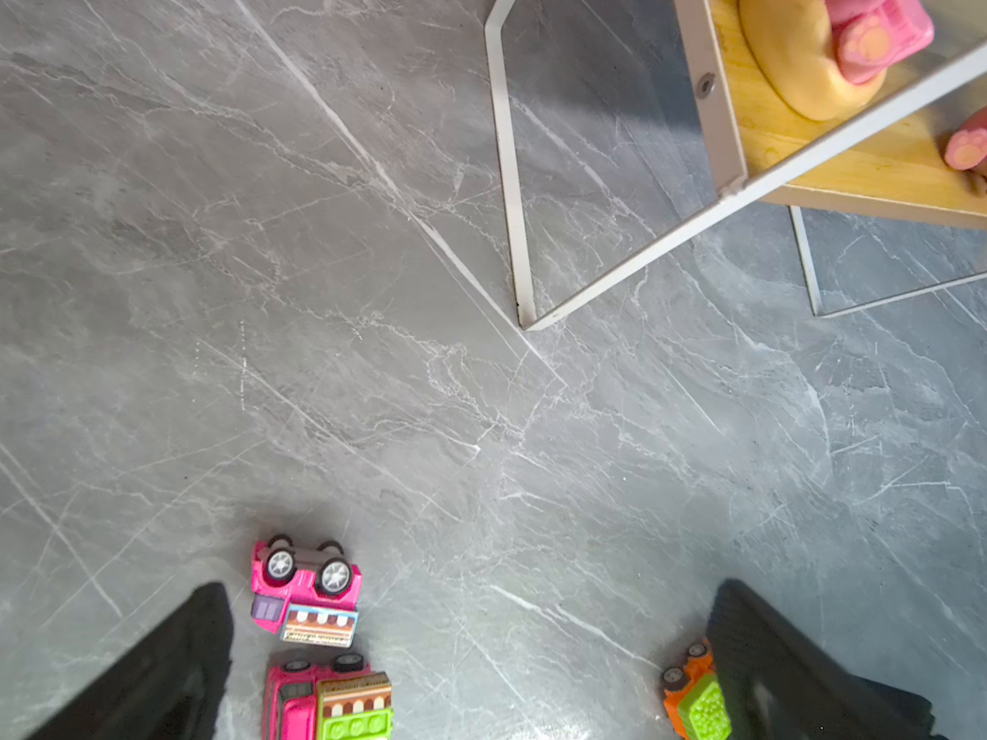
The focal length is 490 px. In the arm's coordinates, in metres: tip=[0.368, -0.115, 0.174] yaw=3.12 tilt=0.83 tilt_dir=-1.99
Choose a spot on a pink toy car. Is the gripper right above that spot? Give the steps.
Pink toy car: pixel (304, 582)
Where the gripper would land: (341, 536)
Error right in the image ~ -0.018 m
Error up in the image ~ -0.013 m
Image right, in the arm's axes = (cos(yaw), sin(yaw)) = (cos(3.12), sin(3.12)) = (-1.000, 0.022)
Image up, in the arm's axes = (-sin(yaw), cos(yaw)) = (-0.022, -1.000)
Move = error right * image right + error up * image up = -0.018 * (-1.000, 0.022) + (-0.013) * (-0.022, -1.000) = (0.018, 0.013) m
Goal = tip + move = (0.368, -0.115) + (0.018, 0.013) = (0.386, -0.102) m
Length of the move = sqrt(0.018**2 + 0.013**2) = 0.022 m
Lined up (within 0.02 m)? 0.022 >= 0.02, so no
